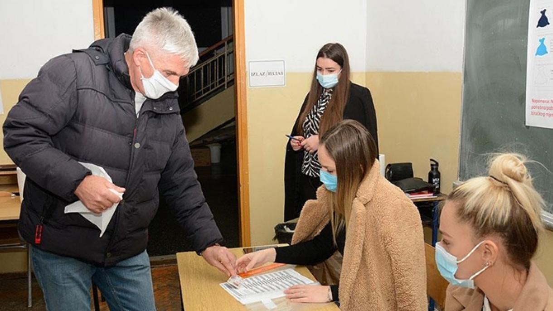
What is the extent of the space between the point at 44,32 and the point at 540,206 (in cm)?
337

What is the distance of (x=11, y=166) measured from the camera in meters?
3.53

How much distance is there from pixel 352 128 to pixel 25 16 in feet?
9.04

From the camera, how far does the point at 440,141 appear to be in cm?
306

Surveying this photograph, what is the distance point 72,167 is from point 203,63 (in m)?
6.78

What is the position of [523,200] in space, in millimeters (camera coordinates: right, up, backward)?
(583, -105, -1225)

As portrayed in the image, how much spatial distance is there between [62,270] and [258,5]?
2.68 metres

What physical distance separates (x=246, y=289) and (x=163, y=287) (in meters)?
2.02

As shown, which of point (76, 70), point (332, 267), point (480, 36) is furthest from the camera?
point (480, 36)

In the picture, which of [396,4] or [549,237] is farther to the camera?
[396,4]

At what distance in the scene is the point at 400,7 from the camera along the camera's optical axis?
349 cm

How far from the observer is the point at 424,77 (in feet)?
10.5

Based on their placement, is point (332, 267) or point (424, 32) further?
point (424, 32)

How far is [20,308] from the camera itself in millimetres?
3318

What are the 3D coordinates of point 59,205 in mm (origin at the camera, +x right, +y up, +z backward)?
(-678, -156, -1617)

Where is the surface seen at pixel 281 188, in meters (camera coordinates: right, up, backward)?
(0.04, -0.26, -4.05)

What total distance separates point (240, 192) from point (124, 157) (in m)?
2.37

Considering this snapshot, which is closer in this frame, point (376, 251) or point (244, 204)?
point (376, 251)

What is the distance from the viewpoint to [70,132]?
1.60 meters

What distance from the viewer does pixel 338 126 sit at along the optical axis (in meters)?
1.89

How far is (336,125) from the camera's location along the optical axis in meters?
1.92

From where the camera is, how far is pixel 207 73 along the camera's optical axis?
828 cm

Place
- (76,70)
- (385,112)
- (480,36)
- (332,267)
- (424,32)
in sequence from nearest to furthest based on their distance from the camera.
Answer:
(76,70) < (332,267) < (480,36) < (424,32) < (385,112)
